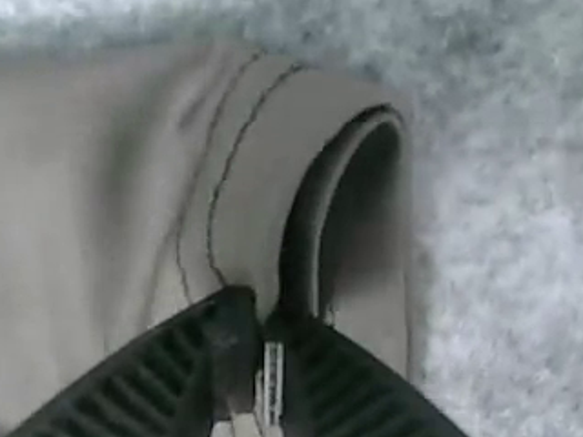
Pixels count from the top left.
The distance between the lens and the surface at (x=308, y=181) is 4.8 inches.
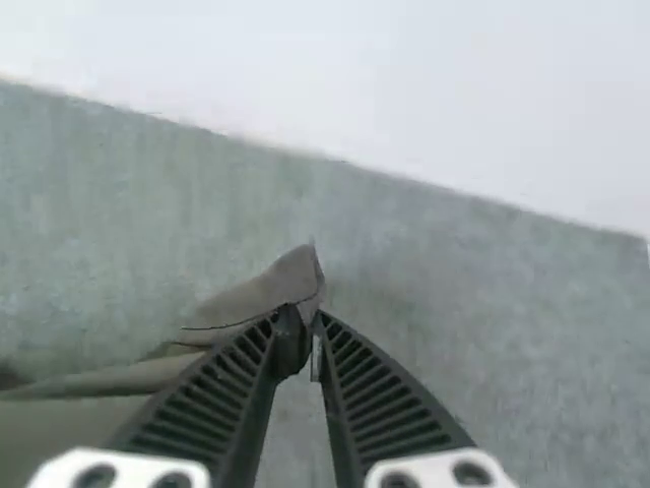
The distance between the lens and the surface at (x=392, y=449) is 3.2 inches.
